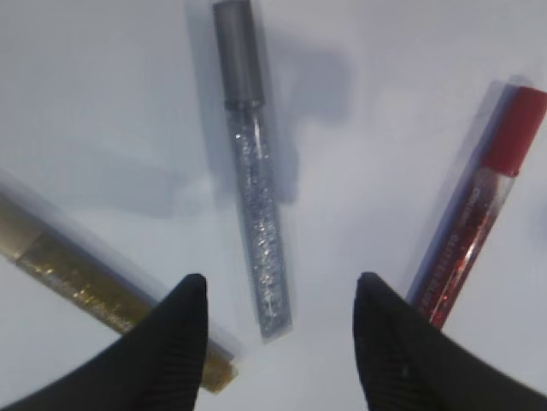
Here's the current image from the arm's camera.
The silver pen at (256, 197) has a depth from the camera of 0.155 m.
The distance from the camera to the surface at (391, 212) is 0.174 m.
The scene depth at the gold pen at (77, 273) is 0.148 m.
The estimated distance from the surface at (391, 212) to the silver pen at (256, 197) is 0.058 m.
The real-world distance between the gold pen at (77, 273) and the surface at (408, 128) is approximately 0.132 m.
When the surface at (161, 353) and the red pen at (479, 213) are compared by camera distance, the farther is the red pen at (479, 213).
